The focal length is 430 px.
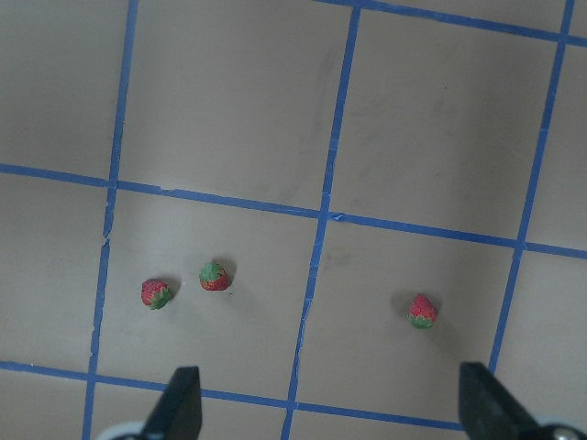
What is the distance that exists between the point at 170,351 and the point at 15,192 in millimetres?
256

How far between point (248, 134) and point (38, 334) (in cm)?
34.4

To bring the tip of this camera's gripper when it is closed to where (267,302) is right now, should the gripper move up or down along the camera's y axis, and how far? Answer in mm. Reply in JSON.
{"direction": "down", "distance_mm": 38}

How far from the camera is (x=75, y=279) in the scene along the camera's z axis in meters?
0.498

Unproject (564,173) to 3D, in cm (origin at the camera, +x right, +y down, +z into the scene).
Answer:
(31.3, -5.5, 49.3)

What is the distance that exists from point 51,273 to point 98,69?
0.240 metres

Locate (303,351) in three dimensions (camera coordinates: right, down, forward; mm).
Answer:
(10, 158, 516)

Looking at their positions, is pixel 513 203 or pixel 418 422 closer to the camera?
pixel 513 203

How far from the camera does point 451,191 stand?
494 mm

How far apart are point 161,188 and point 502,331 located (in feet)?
1.442

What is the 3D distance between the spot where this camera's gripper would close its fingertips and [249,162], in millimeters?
353

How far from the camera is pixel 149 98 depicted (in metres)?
0.473

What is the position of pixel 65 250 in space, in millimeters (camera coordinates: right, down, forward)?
(-265, 34, 493)

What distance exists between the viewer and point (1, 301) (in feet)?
1.637

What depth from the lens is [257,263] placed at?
50.1 cm

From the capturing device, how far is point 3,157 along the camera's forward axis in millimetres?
478

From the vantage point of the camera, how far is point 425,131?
48.4 cm

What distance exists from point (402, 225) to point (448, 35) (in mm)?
218

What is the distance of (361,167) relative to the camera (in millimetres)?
488

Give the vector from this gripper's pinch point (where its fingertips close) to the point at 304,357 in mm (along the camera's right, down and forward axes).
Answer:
(-1, 108, 356)

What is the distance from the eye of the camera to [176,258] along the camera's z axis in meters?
0.498

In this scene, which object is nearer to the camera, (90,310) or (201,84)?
(201,84)

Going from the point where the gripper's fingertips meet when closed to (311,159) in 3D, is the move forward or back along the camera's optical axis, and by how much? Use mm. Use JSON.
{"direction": "forward", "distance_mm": 325}

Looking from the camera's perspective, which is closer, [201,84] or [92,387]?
[201,84]

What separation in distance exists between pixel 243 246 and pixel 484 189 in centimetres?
28.8
